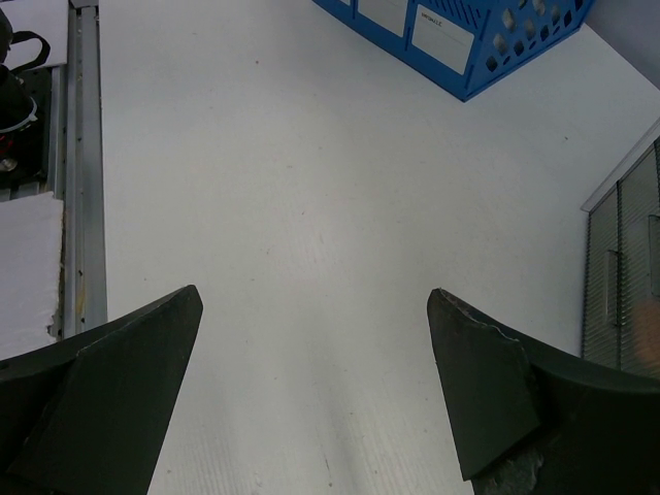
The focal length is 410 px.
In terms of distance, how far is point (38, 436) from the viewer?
6.8 centimetres

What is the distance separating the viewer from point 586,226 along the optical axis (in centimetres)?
41.4

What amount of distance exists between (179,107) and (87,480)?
0.503m

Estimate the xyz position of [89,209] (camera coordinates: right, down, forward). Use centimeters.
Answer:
(-26.1, -4.7, 43.4)

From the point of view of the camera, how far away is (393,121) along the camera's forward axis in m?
0.493

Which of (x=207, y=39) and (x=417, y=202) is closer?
(x=417, y=202)

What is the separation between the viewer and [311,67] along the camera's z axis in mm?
546

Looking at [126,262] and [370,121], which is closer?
[126,262]

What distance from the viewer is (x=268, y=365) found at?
1.120 feet

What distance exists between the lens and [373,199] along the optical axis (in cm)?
43.2

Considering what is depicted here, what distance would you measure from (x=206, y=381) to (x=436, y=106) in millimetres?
412

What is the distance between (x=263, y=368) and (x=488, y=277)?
22.4 centimetres

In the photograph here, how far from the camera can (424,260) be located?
1.291ft

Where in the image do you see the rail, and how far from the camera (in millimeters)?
[83,155], 476 millimeters

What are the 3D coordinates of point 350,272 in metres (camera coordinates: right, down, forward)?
(0.019, 0.018, 0.387)

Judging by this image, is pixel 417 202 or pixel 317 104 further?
pixel 317 104

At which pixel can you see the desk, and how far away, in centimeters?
[289,155], 46.4 centimeters

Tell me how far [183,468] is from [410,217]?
0.994 feet

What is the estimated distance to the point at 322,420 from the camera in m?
0.319
